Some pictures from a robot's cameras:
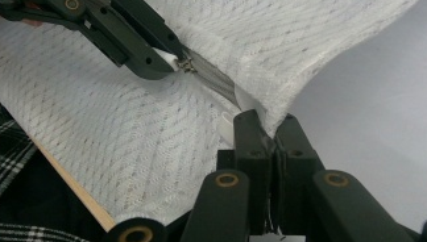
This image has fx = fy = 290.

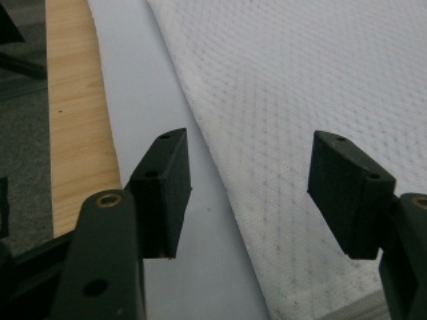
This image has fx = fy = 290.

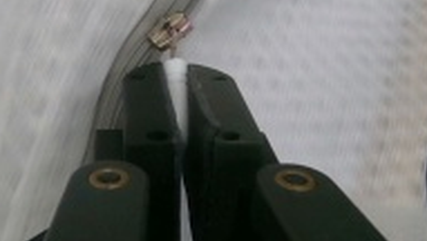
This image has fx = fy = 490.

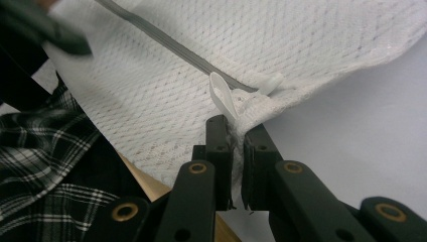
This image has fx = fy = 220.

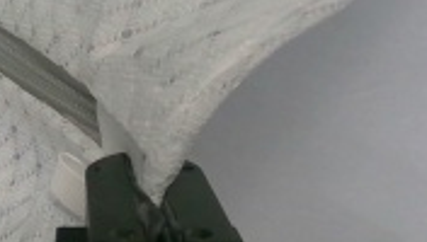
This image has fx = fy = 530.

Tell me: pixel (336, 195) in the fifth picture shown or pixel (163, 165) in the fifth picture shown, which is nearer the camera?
Pixel (163, 165) in the fifth picture shown, I think.

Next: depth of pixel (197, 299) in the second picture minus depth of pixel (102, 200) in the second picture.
Around 39 millimetres, I think.

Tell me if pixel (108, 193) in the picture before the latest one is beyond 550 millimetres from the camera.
no

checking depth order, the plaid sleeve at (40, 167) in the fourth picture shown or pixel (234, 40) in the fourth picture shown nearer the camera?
Pixel (234, 40) in the fourth picture shown is in front.

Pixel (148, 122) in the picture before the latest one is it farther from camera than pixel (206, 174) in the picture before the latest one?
yes

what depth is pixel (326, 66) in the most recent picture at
I'd estimate 154 millimetres.

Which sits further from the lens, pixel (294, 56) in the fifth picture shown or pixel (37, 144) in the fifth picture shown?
Pixel (294, 56) in the fifth picture shown is further away.

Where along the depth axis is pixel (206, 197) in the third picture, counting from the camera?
Estimated at 83 millimetres.

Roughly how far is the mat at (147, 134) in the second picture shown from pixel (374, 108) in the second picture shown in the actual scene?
About 127 millimetres, straight-line.

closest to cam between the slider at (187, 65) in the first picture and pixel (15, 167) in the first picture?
The slider at (187, 65) in the first picture sits closer.

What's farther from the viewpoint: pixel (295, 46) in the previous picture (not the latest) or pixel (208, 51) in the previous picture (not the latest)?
My answer is pixel (208, 51) in the previous picture (not the latest).

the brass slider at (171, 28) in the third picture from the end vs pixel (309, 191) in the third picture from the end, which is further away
The brass slider at (171, 28) in the third picture from the end, by depth.

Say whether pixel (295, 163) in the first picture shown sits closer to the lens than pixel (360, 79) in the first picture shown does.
yes

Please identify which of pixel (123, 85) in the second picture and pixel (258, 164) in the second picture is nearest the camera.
Pixel (258, 164) in the second picture.

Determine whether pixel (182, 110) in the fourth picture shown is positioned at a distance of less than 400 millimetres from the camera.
yes

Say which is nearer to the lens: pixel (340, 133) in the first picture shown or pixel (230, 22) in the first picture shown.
Pixel (340, 133) in the first picture shown, it seems.

